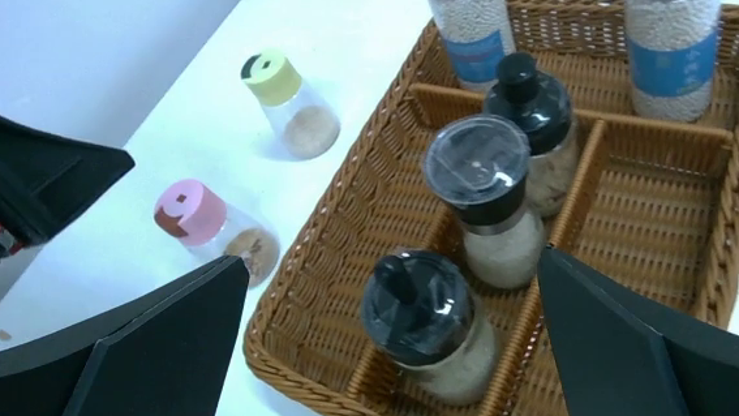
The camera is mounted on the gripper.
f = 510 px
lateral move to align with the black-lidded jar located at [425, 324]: right by 1.5 cm
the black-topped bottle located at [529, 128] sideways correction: right by 8.4 cm
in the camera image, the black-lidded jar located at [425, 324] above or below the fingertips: below
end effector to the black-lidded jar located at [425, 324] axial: 4.4 cm
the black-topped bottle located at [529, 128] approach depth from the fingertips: 16.3 cm
